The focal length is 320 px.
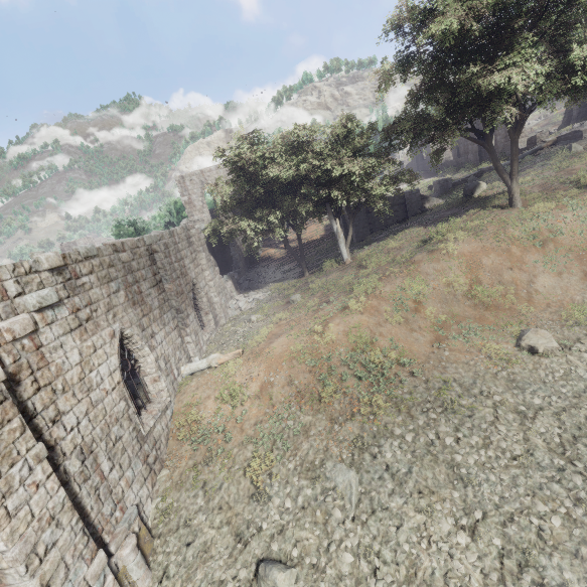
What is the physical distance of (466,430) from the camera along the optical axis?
30.3ft

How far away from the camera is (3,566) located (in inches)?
224

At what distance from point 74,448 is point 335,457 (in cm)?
674

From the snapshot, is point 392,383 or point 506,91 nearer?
point 392,383

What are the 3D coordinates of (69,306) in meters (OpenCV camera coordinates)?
(-5.95, 0.35, 8.73)

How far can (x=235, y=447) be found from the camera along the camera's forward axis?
10510 millimetres

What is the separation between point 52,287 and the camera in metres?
8.36

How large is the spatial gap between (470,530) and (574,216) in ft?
49.3

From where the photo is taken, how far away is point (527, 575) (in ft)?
21.0

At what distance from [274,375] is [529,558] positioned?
27.0 ft

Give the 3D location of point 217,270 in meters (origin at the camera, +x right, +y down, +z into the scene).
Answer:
(-5.30, -1.63, 22.87)

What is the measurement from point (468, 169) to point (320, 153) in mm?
30993

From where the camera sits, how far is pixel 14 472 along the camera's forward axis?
600 centimetres

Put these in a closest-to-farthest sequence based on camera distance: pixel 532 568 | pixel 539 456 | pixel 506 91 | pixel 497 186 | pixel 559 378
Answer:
pixel 532 568 → pixel 539 456 → pixel 559 378 → pixel 506 91 → pixel 497 186

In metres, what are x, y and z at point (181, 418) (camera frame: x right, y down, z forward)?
(-3.99, 4.48, 11.61)

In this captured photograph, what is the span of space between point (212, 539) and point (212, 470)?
5.92 feet

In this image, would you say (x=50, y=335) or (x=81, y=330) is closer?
(x=50, y=335)

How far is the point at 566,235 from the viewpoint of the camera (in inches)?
575

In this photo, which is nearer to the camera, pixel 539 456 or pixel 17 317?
pixel 17 317

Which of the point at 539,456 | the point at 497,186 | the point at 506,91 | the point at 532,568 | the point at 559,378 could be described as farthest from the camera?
the point at 497,186

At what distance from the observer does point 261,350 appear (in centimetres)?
1311

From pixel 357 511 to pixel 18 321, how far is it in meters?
9.16

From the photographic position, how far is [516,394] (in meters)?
9.99
